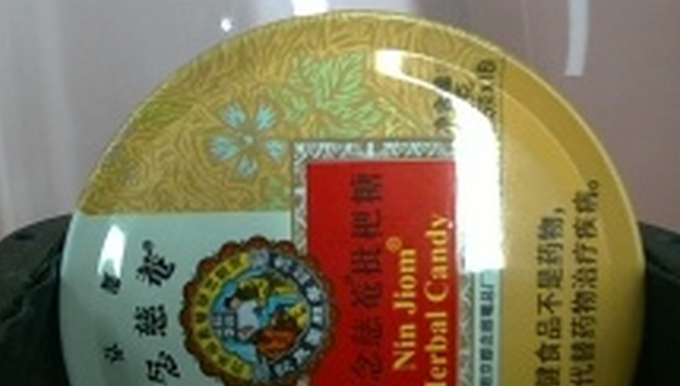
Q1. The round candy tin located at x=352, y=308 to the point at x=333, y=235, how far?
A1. Approximately 0.9 centimeters.

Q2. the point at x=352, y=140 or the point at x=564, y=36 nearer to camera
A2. The point at x=352, y=140.

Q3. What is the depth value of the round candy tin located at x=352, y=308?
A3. Approximately 8.0 centimeters.

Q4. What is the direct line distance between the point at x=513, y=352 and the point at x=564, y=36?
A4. Approximately 16.1 centimeters.

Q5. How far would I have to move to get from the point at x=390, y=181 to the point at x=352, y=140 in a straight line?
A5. Approximately 0.6 centimeters.

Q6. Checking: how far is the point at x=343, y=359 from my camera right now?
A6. Approximately 8.1 centimeters.

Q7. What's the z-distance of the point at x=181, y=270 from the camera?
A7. Approximately 7.8 centimeters.

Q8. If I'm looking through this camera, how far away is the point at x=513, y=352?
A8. Approximately 8.3 centimeters.

